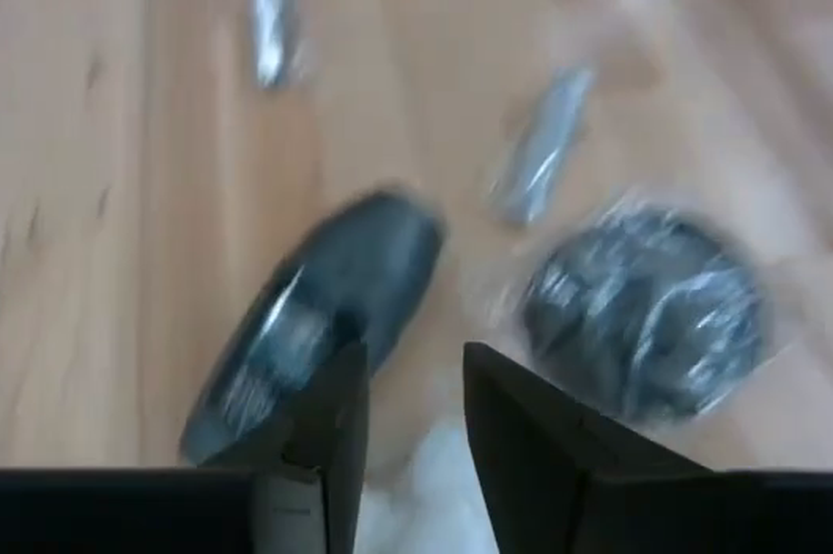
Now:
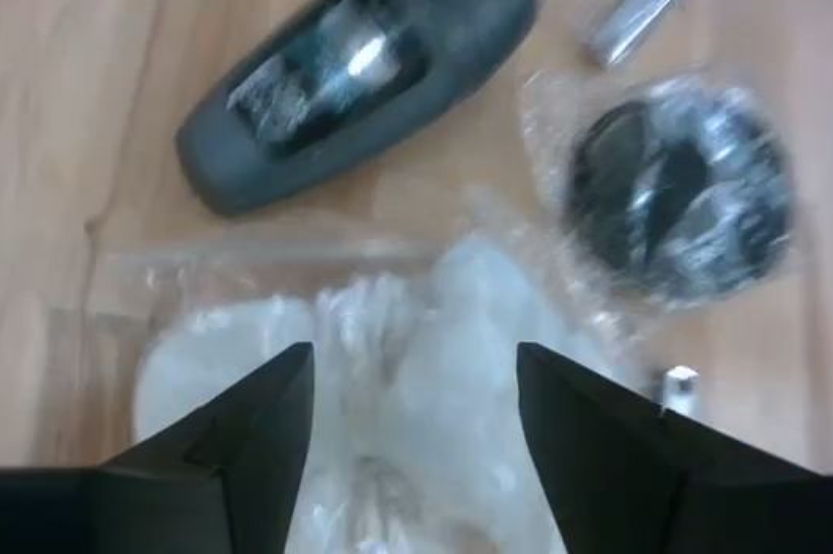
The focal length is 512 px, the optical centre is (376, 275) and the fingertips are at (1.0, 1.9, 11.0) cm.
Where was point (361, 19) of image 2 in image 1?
[297, 311]
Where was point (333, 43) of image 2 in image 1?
[280, 339]
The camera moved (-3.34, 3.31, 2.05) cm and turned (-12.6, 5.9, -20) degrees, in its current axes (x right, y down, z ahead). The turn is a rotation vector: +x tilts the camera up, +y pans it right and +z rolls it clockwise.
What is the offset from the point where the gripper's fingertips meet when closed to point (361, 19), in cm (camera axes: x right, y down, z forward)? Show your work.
In image 1: (297, 311)
Lens distortion: small
Without the rotation = (297, 311) rotated by (12.6, -5.9, 20) degrees = (253, 160)
Parallax in y = 160 - 19 = 141 px
Pixels from centre = 160 - 275 = -115 px
Depth = (focal length * move down - pixels from centre * move ahead) / parallax = (512 * 3.31 - (-115) * 2.05) / 141 = (1694.72 - (-235.75)) / 141 = 1930.47 / 141 = 13.7 cm
Right of the camera = (x - centre x) * depth / focal length = (361 - 376) * 13.7 / 512 = -0.4 cm
Down from the camera = (y - centre y) * depth / focal length = (19 - 275) * 13.7 / 512 = -6.8 cm
Offset = (right, down, depth) - fingertips = (-0.4, -6.8, 13.7) - (1.0, 1.9, 11.0) = (-1.4, -8.7, 2.7) cm
Between the fingers? no
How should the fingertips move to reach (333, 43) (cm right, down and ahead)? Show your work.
In image 1: (280, 339)
Lens distortion: small
Without the rotation = (280, 339) rotated by (12.6, -5.9, 20) degrees = (228, 181)
Parallax in y = 181 - 43 = 138 px
Pixels from centre = 181 - 275 = -94 px
Depth = (focal length * move down - pixels from centre * move ahead) / parallax = (512 * 3.31 - (-94) * 2.05) / 138 = (1694.72 - (-192.7)) / 138 = 1887.42 / 138 = 13.7 cm
Right of the camera = (x - centre x) * depth / focal length = (333 - 376) * 13.7 / 512 = -1.2 cm
Down from the camera = (y - centre y) * depth / focal length = (43 - 275) * 13.7 / 512 = -6.2 cm
Offset = (right, down, depth) - fingertips = (-1.2, -6.2, 13.7) - (1.0, 1.9, 11.0) = (-2.2, -8.1, 2.7) cm
Between the fingers? no
